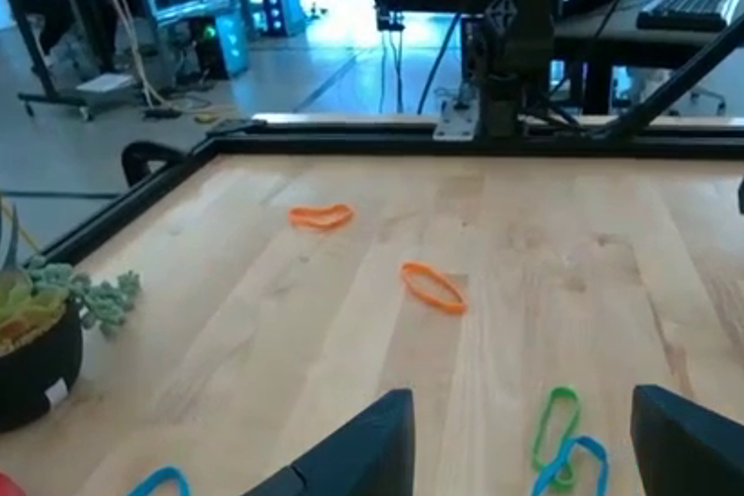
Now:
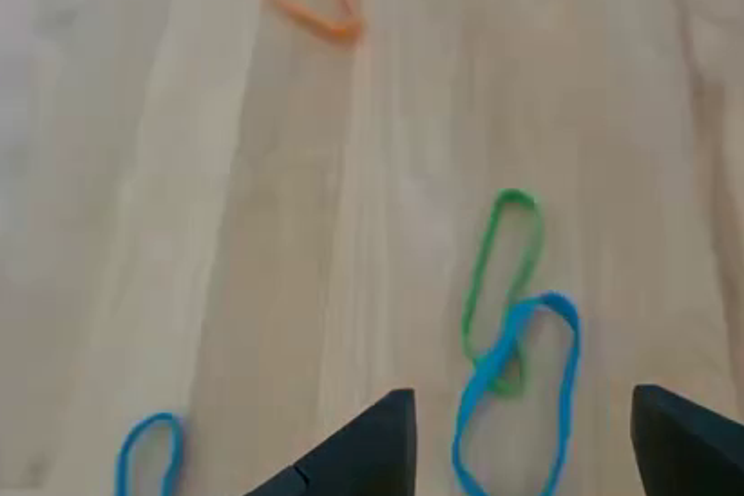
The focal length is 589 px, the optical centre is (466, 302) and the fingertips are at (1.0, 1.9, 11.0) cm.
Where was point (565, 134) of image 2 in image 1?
[591, 363]
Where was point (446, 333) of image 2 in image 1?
[521, 455]
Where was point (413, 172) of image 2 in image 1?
[498, 376]
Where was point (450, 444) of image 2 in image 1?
out of view
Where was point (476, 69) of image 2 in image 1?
[536, 331]
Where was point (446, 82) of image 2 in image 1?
[518, 335]
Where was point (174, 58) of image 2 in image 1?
[350, 313]
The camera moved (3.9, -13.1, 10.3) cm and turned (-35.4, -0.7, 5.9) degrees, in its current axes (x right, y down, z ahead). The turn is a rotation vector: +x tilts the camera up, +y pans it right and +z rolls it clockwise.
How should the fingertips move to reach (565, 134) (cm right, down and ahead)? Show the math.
Match in image 1: (591, 363)
Lens distortion: small
With the camera's turn undone = (591, 363) rotated by (35.4, 0.7, -5.9) degrees = (603, -48)
Shift in y = -48 - 134 = -182 px
Pixels from centre = -48 - 302 = -350 px
Depth = (focal length · move down - pixels from centre · move ahead) / shift = (589 · (-13.1) - (-350) · 10.3) / (-182) = (-7715.9 - (-3605)) / (-182) = -4110.9 / (-182) = 22.6 cm
Right of the camera = (x - centre x) · depth / focal length = (565 - 466) · 22.6 / 589 = 3.8 cm
Down from the camera = (y - centre y) · depth / focal length = (134 - 302) · 22.6 / 589 = -6.4 cm
From the fingertips = (right, down, depth) - fingertips = (3.8, -6.4, 22.6) - (1.0, 1.9, 11.0) = (2.8, -8.3, 11.6) cm
Between the fingers? no
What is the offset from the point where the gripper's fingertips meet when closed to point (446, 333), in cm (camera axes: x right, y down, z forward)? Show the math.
Match in image 1: (521, 455)
Lens distortion: small
With the camera's turn undone = (521, 455) rotated by (35.4, 0.7, -5.9) degrees = (527, 71)
Shift in y = 71 - 333 = -262 px
Pixels from centre = 71 - 302 = -231 px
Depth = (focal length · move down - pixels from centre · move ahead) / shift = (589 · (-13.1) - (-231) · 10.3) / (-262) = (-7715.9 - (-2379.3)) / (-262) = -5336.6 / (-262) = 20.4 cm
Right of the camera = (x - centre x) · depth / focal length = (446 - 466) · 20.4 / 589 = -0.7 cm
Down from the camera = (y - centre y) · depth / focal length = (333 - 302) · 20.4 / 589 = 1.1 cm
From the fingertips = (right, down, depth) - fingertips = (-0.7, 1.1, 20.4) - (1.0, 1.9, 11.0) = (-1.7, -0.8, 9.4) cm
Between the fingers? no
